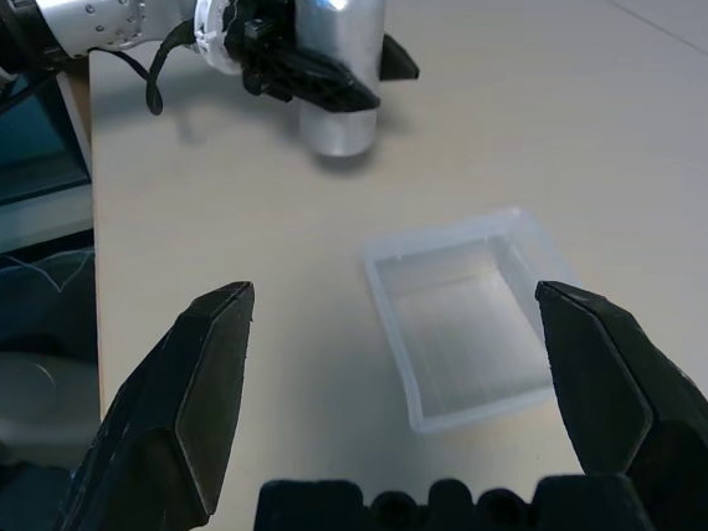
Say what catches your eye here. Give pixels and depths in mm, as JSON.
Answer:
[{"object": "box", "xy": [471, 316], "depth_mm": 320}]

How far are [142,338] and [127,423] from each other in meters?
0.255

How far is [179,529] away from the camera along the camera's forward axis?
0.268 ft

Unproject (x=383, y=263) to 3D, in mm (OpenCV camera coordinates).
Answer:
(20, -2, 343)

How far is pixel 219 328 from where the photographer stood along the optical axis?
0.328 ft

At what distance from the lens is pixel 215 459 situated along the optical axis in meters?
0.091

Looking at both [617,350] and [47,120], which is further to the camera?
[47,120]

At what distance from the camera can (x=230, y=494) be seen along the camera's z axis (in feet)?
0.821

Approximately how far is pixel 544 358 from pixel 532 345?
0.011 meters

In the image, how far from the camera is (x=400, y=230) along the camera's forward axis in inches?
14.54

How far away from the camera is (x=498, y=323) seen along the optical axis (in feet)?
1.037

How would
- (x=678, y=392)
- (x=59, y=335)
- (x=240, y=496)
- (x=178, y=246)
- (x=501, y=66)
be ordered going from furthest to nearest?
(x=59, y=335), (x=501, y=66), (x=178, y=246), (x=240, y=496), (x=678, y=392)

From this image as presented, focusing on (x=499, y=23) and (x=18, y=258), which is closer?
(x=499, y=23)

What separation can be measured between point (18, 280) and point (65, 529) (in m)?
1.542

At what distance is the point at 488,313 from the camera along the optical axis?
1.051 feet

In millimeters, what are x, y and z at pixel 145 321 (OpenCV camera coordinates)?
(-136, 37, 319)

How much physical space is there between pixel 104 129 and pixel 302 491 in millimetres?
487

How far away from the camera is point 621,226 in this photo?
0.363 meters
